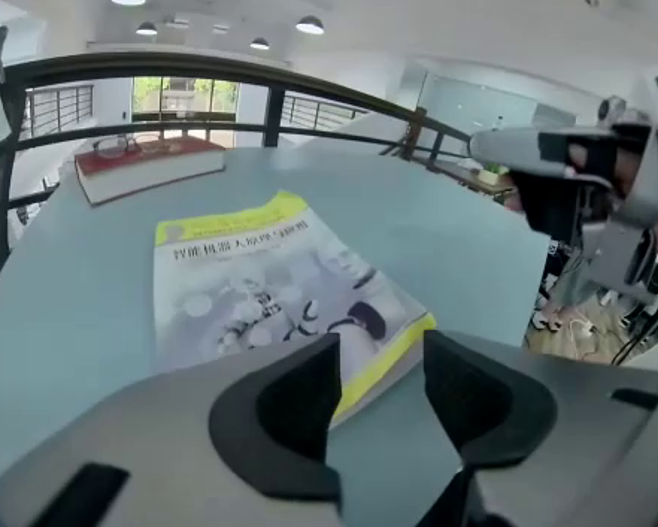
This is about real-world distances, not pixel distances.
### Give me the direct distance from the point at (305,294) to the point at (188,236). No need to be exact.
15 centimeters.

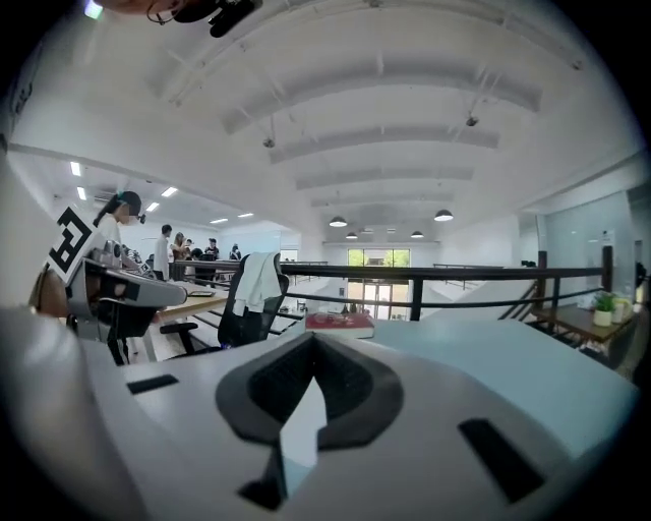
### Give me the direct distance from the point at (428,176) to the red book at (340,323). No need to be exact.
491 centimeters.

